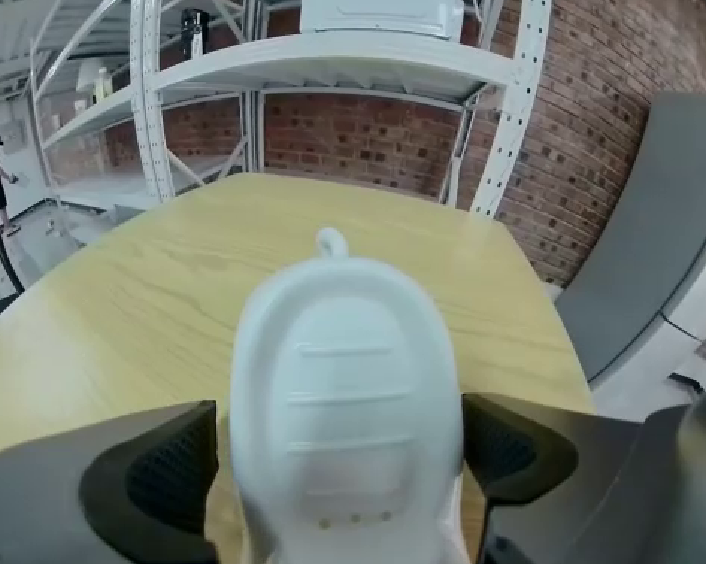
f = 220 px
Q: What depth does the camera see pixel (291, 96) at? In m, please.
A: 0.887 metres
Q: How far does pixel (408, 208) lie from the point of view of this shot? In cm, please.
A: 38.0 centimetres
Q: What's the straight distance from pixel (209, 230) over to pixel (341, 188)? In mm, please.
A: 264 millimetres
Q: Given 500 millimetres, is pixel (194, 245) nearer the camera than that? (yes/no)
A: Yes
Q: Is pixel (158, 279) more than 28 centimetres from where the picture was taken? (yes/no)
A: No
